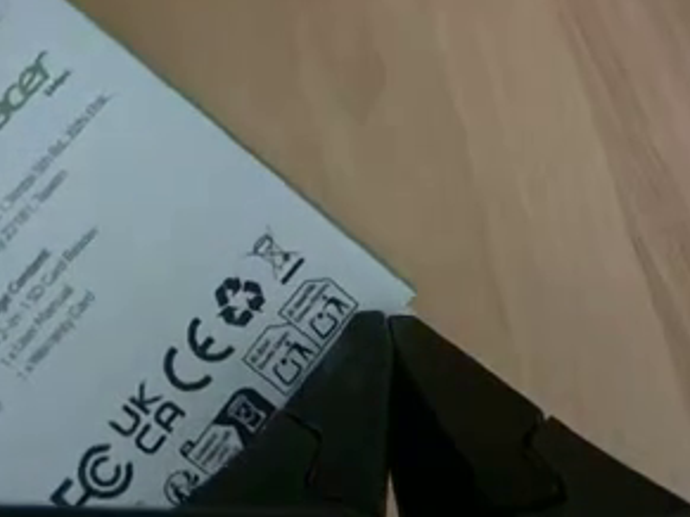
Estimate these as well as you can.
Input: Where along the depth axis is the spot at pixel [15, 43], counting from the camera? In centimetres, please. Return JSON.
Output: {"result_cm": 10.4}
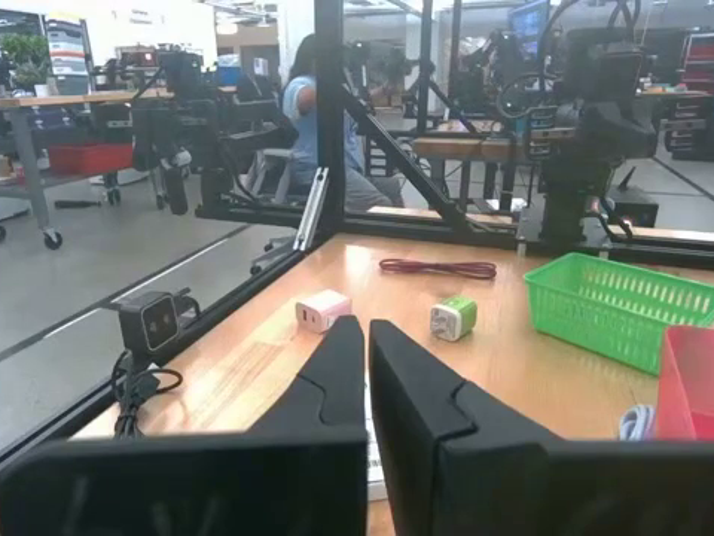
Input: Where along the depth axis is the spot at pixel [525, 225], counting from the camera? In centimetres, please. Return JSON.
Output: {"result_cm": 75.0}
